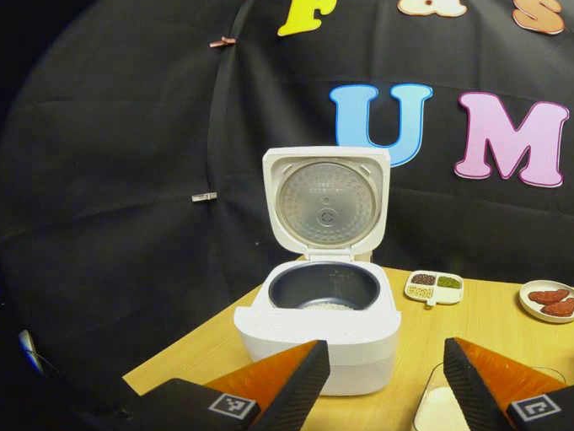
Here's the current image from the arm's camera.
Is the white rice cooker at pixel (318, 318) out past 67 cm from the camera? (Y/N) N
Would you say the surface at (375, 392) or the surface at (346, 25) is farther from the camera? the surface at (346, 25)
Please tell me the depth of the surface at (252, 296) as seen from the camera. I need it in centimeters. 72.6 cm
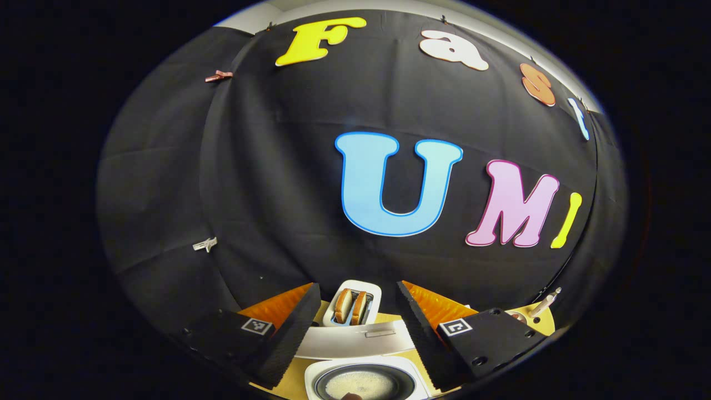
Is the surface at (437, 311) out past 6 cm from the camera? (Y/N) Y
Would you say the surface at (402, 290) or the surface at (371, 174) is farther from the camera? the surface at (371, 174)
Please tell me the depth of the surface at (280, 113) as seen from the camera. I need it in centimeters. 43.8 cm
